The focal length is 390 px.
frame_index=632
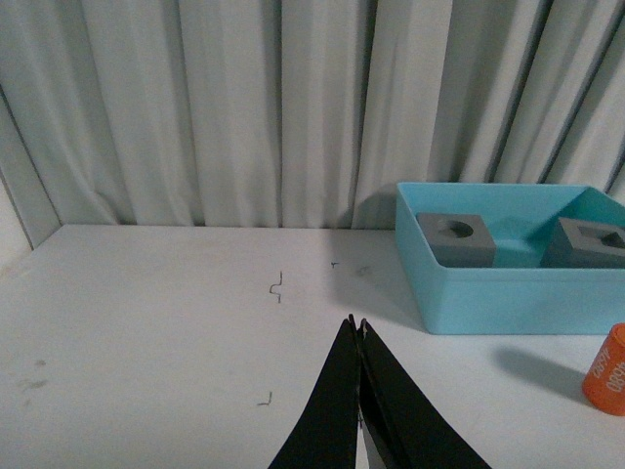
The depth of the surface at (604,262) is 47 cm.
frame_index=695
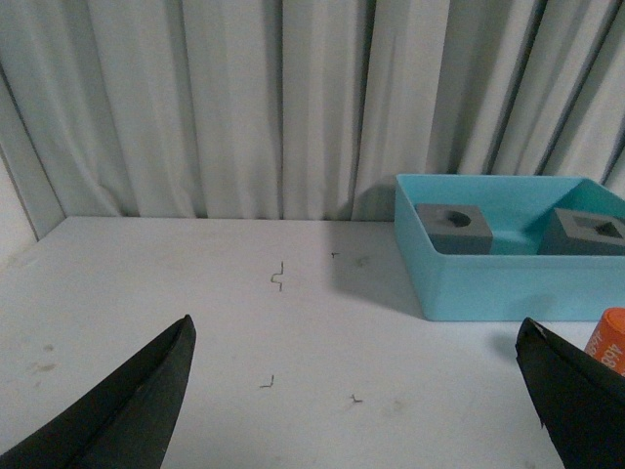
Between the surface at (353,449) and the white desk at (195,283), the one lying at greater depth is the white desk at (195,283).
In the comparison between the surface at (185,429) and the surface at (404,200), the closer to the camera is the surface at (185,429).
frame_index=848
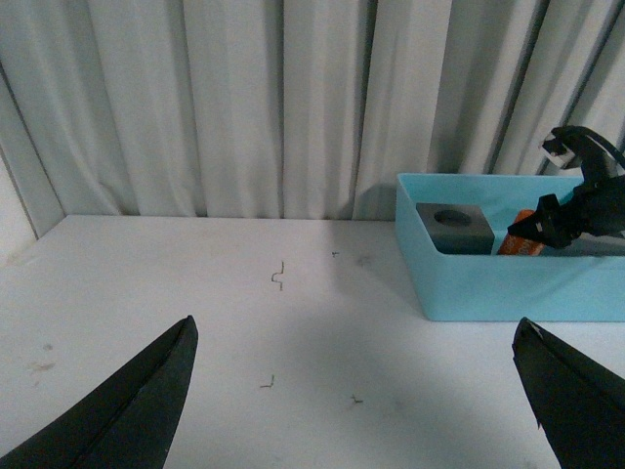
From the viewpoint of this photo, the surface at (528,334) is 9 cm away.
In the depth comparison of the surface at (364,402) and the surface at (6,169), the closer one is the surface at (364,402).
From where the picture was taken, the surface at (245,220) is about 68 cm away.
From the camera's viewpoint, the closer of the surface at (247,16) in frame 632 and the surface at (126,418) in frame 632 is the surface at (126,418) in frame 632.
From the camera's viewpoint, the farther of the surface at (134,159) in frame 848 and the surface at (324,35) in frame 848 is the surface at (134,159) in frame 848.
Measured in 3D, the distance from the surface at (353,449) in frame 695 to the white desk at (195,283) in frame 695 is 30 cm.
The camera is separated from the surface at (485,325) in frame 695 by 47 cm.
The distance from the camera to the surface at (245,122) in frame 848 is 58 cm.
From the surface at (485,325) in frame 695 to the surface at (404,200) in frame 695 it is 20 cm.
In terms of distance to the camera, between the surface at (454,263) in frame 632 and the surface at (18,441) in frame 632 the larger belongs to the surface at (454,263) in frame 632.
